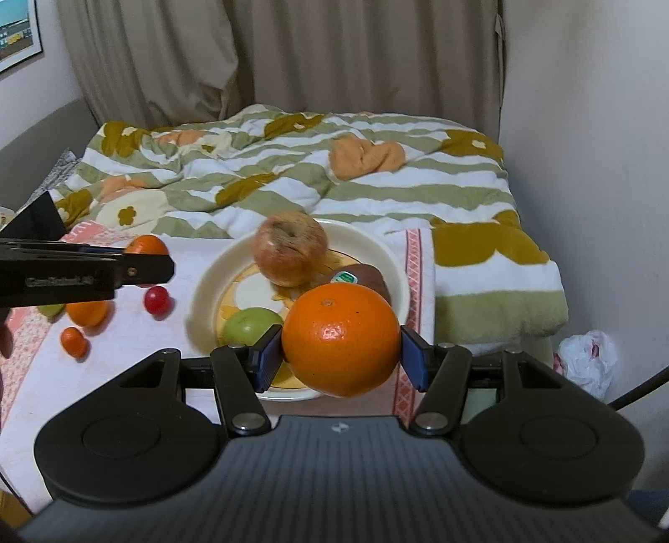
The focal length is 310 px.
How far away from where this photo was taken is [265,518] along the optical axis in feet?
0.107

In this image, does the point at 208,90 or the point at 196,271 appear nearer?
the point at 196,271

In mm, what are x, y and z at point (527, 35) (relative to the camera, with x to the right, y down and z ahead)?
(604, -707, 668)

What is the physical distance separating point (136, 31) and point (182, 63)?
344 mm

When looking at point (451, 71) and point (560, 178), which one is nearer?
point (560, 178)

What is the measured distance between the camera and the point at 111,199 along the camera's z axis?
82.2cm

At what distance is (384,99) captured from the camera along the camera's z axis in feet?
4.090

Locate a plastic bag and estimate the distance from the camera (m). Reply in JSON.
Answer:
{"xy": [586, 359], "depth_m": 0.451}

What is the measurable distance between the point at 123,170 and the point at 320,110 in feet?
2.974

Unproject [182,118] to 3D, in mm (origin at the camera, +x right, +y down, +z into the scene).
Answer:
(-763, -676, 1288)

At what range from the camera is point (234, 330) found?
0.726 ft

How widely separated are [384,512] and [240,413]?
3.8 centimetres

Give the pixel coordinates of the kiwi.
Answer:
(372,278)

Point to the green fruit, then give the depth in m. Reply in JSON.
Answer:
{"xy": [251, 326], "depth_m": 0.220}

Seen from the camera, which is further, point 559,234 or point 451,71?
point 451,71

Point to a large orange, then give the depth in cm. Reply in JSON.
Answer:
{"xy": [341, 341], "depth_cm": 11.3}

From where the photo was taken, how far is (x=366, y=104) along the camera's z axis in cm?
127.2

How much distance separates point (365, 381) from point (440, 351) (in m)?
0.033

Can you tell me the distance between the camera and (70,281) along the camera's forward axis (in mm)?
100

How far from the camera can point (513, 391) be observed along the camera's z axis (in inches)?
2.44

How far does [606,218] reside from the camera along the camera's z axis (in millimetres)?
473

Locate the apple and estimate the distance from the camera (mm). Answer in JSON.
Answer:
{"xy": [291, 253], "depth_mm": 268}

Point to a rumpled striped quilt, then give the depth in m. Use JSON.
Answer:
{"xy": [376, 188], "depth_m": 0.778}
